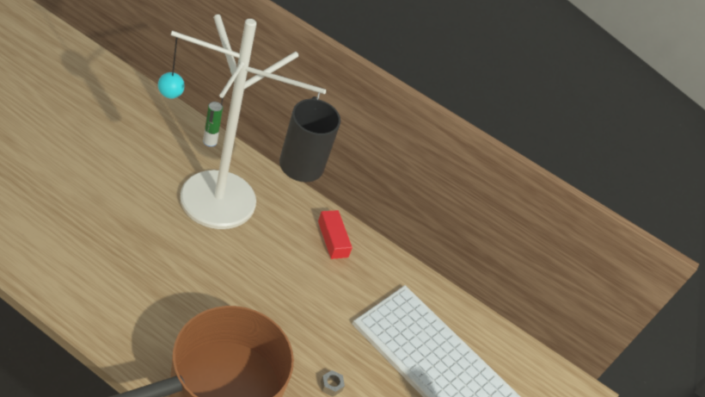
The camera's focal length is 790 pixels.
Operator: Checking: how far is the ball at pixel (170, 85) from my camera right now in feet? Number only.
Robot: 3.9
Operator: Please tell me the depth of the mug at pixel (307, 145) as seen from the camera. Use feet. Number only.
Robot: 3.7
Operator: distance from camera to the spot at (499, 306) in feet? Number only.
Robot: 5.9
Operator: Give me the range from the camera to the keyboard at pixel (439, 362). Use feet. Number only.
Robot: 4.2
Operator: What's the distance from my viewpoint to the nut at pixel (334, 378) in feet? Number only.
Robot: 4.0
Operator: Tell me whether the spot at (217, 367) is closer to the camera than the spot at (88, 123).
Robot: yes
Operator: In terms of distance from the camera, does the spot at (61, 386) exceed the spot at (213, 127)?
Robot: yes
